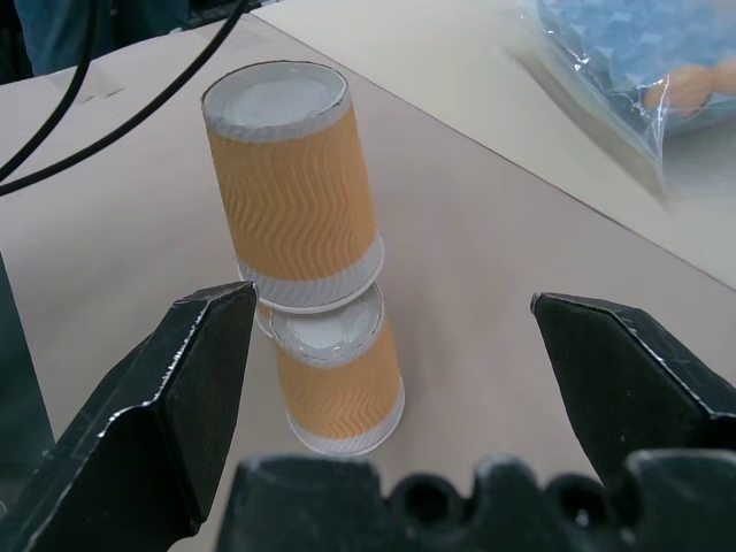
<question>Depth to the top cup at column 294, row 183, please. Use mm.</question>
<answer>148 millimeters</answer>
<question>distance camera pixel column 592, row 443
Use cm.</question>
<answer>8.0 centimeters</answer>
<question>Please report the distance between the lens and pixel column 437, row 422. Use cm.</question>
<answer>25.1 centimeters</answer>
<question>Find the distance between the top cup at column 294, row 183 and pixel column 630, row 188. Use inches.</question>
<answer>13.5 inches</answer>
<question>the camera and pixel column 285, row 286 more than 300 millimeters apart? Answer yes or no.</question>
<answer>no</answer>
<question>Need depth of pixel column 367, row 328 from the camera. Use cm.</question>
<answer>19.3 centimeters</answer>
